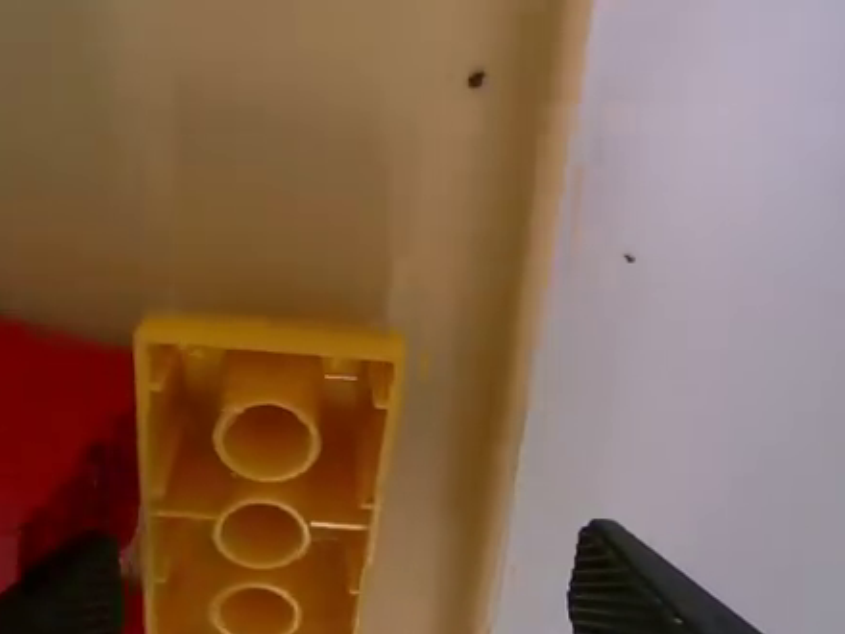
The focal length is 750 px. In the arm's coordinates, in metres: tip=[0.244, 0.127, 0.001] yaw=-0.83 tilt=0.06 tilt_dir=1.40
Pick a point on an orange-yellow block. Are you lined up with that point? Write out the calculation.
Orange-yellow block: pixel (262, 531)
Going straight down, the gripper lands at: (350, 524)
Error right in the image ≈ -0.012 m
Error up in the image ≈ -0.004 m
Image right, in the arm's axes = (cos(yaw), sin(yaw)) = (cos(-0.83), sin(-0.83)) = (0.675, -0.738)
Image up, in the arm's axes = (-sin(yaw), cos(yaw)) = (0.738, 0.675)
Move = error right * image right + error up * image up = -0.012 * (0.675, -0.738) + (-0.004) * (0.738, 0.675) = (-0.011, 0.006) m
Target = tip + move = (0.244, 0.127) + (-0.011, 0.006) = (0.233, 0.133) m
Length of the move = sqrt((-0.011)^2 + 0.006^2) = 0.013 m
Lined up (within 0.02 m)? 0.013 < 0.02, so yes
